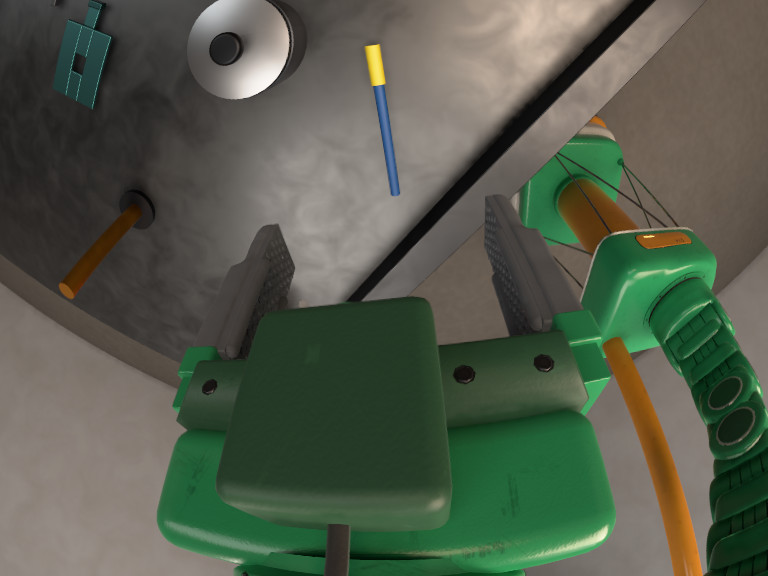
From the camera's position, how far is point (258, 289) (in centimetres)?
12.0

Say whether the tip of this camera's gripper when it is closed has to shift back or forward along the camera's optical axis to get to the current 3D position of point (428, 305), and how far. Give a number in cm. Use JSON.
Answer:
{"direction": "back", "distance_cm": 10.0}

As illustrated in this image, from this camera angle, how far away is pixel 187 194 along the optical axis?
41.2 cm

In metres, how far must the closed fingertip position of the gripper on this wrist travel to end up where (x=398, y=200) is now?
0.285

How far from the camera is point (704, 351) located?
0.411 m

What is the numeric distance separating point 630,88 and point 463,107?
124.8 cm

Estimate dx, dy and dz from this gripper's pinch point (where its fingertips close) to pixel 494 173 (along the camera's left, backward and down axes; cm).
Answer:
(-12.6, -20.0, -10.4)

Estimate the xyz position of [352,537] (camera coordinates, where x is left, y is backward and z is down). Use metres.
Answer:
(0.005, -0.046, 0.042)

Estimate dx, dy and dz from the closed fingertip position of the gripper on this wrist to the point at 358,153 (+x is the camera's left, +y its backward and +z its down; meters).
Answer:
(0.030, -0.227, -0.135)

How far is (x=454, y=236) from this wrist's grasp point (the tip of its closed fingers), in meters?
0.278

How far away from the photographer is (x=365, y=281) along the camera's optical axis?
51.3 centimetres

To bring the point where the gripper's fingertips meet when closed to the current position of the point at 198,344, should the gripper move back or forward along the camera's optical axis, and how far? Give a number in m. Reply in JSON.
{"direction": "back", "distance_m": 0.057}

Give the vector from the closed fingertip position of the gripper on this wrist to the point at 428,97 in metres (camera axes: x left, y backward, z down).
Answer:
(-0.050, -0.180, -0.187)

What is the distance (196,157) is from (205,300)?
0.273m

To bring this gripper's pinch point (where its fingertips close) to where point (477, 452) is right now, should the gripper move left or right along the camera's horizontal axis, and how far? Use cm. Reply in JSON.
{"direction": "right", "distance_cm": 1.7}

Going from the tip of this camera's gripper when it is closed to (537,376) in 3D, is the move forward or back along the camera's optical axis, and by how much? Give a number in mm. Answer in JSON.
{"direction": "back", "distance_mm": 92}

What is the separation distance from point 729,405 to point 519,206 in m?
0.930

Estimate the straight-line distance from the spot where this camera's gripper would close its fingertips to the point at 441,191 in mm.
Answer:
288

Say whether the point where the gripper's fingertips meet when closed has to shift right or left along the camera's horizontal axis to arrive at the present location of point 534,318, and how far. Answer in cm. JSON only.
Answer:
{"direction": "right", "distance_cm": 4.3}

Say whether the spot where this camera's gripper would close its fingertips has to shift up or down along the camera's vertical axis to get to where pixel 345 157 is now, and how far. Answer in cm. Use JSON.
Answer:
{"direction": "up", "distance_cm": 13.2}
